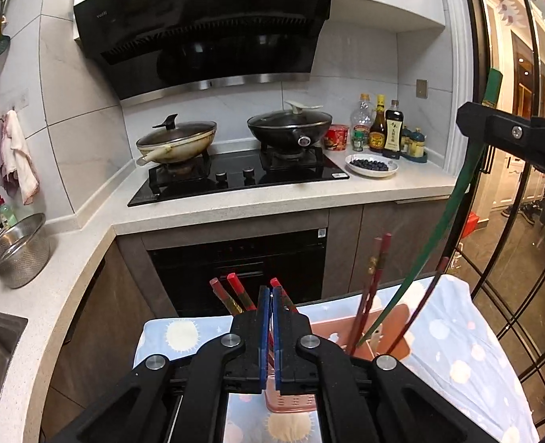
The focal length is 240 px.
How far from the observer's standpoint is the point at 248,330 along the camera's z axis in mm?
88

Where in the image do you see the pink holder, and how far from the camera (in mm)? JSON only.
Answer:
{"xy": [394, 328], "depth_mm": 270}

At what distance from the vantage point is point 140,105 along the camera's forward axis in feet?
3.158

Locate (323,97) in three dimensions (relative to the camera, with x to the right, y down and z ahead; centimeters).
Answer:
(25.3, -61.9, 108.6)

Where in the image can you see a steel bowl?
(18, 251)

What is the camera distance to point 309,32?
747 millimetres

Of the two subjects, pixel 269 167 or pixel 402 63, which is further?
pixel 402 63

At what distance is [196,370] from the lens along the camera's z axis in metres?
0.061

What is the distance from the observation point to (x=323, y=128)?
80.8 centimetres

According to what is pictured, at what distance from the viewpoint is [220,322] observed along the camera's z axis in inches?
15.13

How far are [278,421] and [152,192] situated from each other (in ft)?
2.564

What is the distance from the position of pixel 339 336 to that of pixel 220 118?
3.538 feet

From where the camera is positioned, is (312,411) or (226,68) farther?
(226,68)

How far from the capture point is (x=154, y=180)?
826mm

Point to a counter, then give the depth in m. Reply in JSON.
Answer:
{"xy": [230, 206], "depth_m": 0.673}

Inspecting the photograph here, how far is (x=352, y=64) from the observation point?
3.302ft

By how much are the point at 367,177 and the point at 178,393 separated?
2.773 feet

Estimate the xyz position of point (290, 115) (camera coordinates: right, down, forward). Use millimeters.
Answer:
(67, -383, 825)

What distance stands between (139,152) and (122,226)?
624mm

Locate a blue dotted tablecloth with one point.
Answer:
(465,368)

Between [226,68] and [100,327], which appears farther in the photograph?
[226,68]
